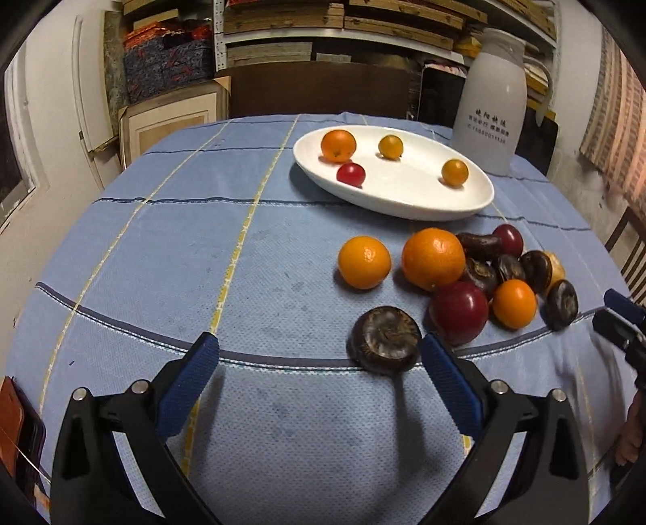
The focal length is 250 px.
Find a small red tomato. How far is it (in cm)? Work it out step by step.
Location: (351, 174)
Edges: (338, 169), (365, 178)
Size in pixels = sqrt((365 - 338)**2 + (178 - 169)**2) = 28 px
Physical size ~ 2.9 cm
Depth = focal length * physical size / size in pixels = 250 * 2.9 / 28 = 25.9 cm
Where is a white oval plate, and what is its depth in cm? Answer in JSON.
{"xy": [404, 188], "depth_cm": 27.4}
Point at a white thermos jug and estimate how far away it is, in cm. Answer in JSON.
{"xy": [487, 126], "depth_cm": 31.4}
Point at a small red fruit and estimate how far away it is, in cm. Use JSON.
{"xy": [512, 241], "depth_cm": 18.1}
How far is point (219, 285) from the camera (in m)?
0.176
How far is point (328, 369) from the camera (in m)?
0.136
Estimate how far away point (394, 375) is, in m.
0.134
